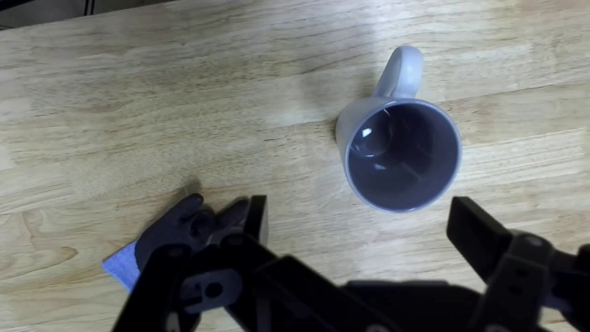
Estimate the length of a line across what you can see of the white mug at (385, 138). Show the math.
Real span: about 7.7 cm
Edge pixels: (341, 160), (443, 111)
Span in the image = sqrt((443 - 341)^2 + (160 - 111)^2) = 113 px
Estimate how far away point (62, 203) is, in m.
0.389
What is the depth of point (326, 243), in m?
0.403
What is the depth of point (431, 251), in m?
0.406
